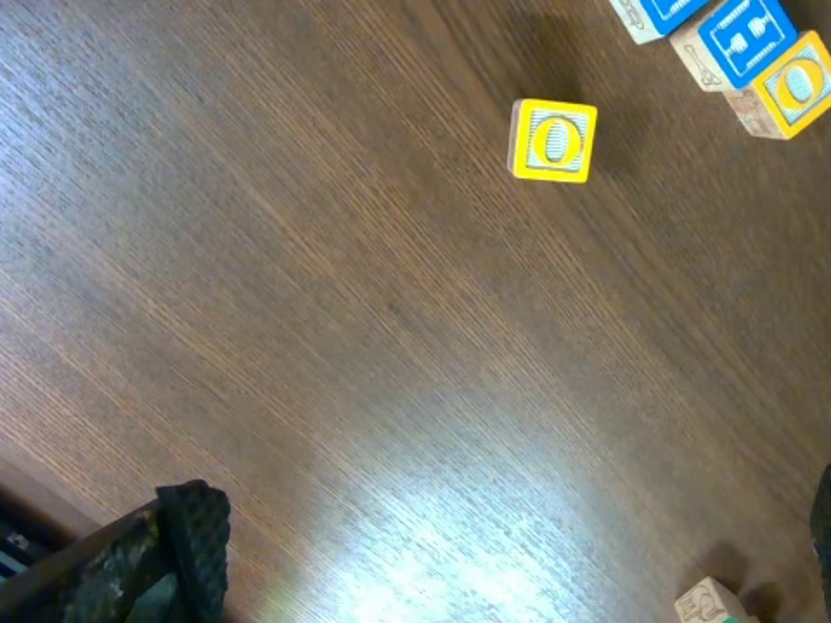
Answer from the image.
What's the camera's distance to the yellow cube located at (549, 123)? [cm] around 21.8 cm
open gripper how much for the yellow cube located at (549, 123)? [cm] around 3.2 cm
